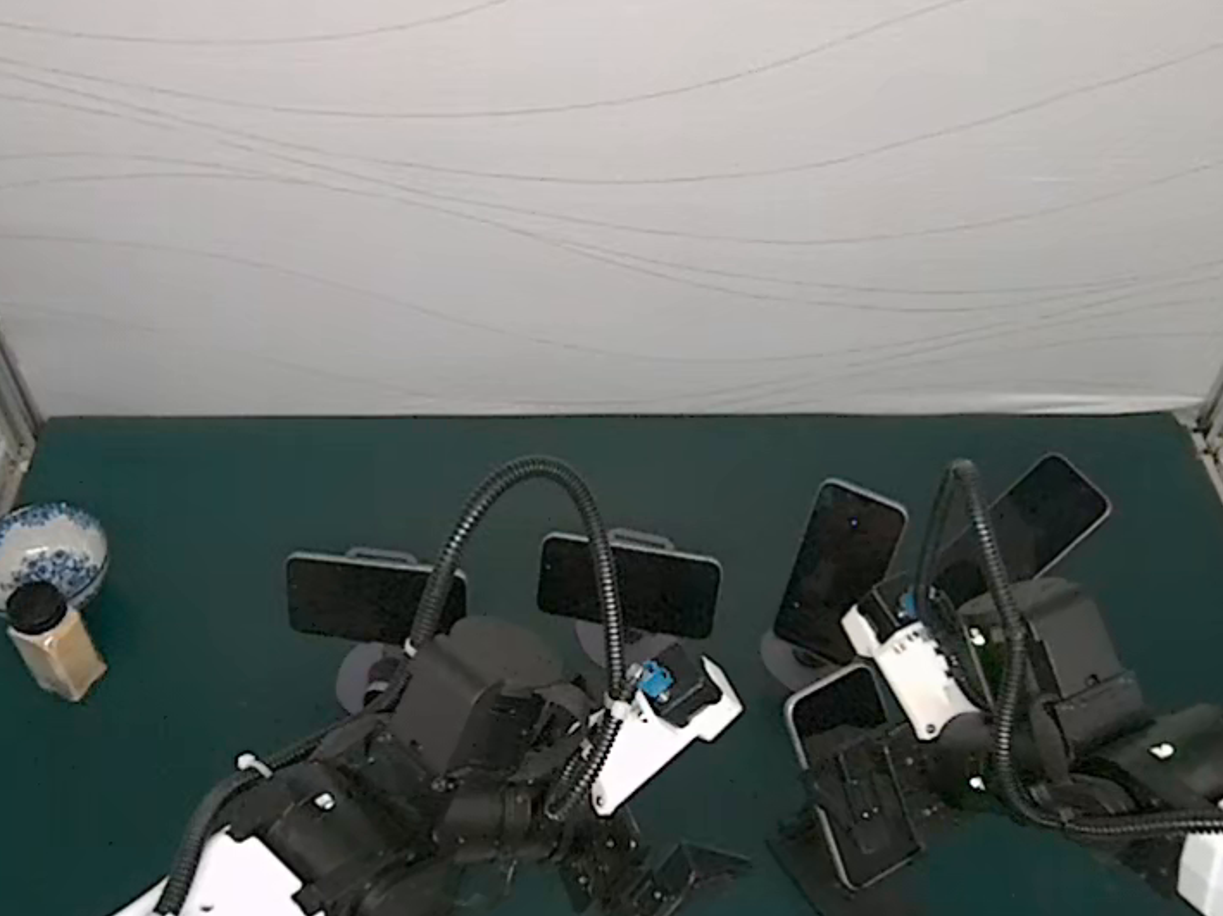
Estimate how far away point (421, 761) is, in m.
0.586
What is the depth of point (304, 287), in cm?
113.7
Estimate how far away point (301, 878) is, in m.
0.536
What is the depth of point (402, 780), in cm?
59.4
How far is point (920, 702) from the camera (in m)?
0.743
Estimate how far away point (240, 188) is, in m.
1.060
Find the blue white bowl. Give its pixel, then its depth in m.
(59, 544), 1.110 m
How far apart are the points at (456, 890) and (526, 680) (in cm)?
40.6
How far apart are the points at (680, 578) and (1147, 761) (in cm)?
46.2
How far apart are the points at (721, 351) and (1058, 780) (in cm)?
68.0
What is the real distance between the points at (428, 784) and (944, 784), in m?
0.310
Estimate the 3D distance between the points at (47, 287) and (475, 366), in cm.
39.4
